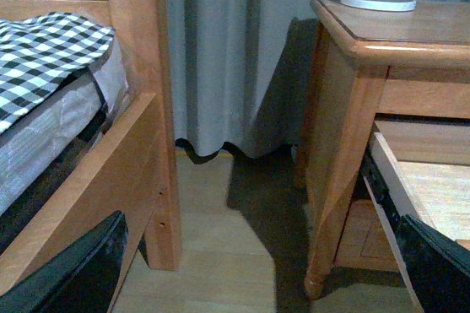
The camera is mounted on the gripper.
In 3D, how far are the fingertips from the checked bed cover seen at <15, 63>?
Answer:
29.9 centimeters in a straight line.
